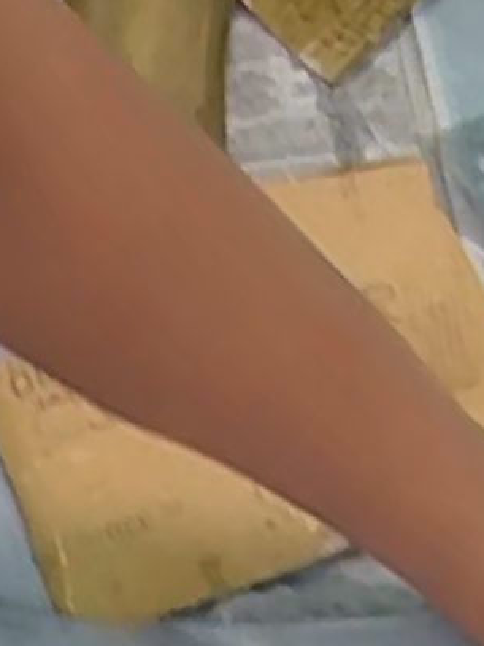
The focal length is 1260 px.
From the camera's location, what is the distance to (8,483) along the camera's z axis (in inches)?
20.76

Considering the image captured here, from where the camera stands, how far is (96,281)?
0.33 metres

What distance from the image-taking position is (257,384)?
351mm

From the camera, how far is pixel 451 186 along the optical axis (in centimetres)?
58.3

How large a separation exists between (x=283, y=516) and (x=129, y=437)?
0.07m

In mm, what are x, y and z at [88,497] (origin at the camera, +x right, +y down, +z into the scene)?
(-62, 70, 512)

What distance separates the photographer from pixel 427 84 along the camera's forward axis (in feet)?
1.97

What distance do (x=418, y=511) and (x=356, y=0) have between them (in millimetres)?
308

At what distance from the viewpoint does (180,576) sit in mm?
490

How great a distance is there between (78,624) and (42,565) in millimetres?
33

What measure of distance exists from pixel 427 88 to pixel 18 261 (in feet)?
1.08

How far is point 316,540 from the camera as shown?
0.51 m

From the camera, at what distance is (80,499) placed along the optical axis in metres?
0.51

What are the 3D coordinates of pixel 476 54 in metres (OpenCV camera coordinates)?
(0.116, -0.133, 0.618)

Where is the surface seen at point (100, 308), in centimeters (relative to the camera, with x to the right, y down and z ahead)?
(-3.7, -0.4, 33.2)

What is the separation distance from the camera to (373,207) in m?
0.57
